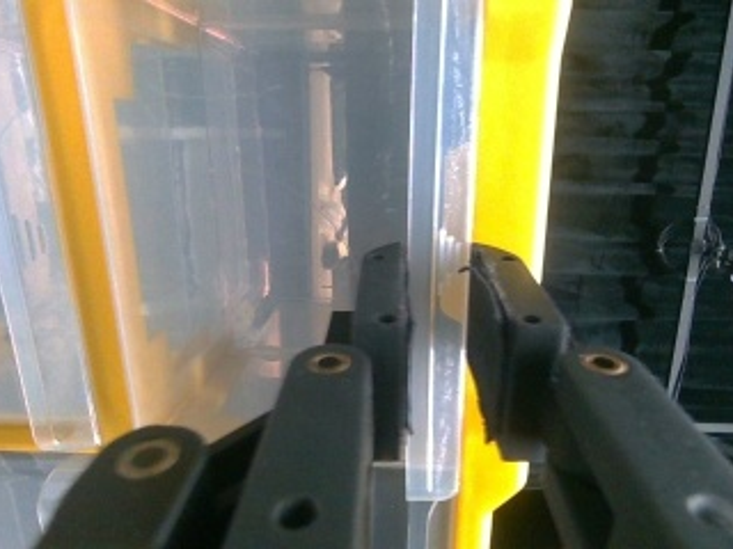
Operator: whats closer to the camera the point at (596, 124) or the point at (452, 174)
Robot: The point at (452, 174)
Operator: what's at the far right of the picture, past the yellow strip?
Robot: a dark ribbed surface
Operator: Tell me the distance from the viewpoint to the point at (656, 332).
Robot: 189.8 cm
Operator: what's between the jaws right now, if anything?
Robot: a clear plastic edge or handle
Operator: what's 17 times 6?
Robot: 102
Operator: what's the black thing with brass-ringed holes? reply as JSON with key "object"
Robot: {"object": "gripper"}
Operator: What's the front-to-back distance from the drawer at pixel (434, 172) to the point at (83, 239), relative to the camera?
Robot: 3.4 cm
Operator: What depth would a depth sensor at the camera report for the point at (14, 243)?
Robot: 12.3 cm
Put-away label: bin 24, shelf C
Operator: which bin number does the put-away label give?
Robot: 24
